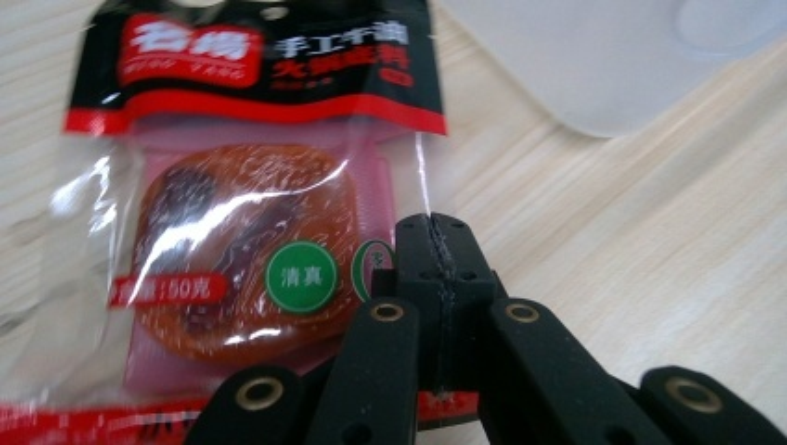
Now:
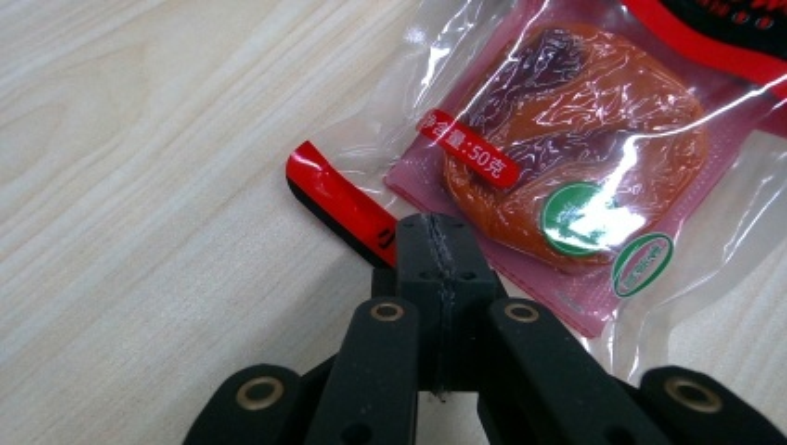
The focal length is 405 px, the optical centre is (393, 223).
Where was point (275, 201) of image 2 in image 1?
hidden
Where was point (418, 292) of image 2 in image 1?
on the gripper
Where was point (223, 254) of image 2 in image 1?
hidden
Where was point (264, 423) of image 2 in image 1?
on the gripper
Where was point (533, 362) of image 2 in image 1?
on the gripper
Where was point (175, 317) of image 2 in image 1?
out of view
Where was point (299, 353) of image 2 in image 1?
out of view
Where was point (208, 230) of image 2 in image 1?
hidden
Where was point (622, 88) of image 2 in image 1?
moved
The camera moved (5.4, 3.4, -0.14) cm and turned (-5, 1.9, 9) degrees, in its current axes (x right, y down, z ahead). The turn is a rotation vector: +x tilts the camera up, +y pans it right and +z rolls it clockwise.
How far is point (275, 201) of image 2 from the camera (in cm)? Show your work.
In image 1: hidden, so can't triangulate
Estimated depth ≈ 12.1 cm
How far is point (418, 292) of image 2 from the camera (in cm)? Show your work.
In image 1: it moves with the camera, so can't triangulate
Estimated depth ≈ 7.5 cm
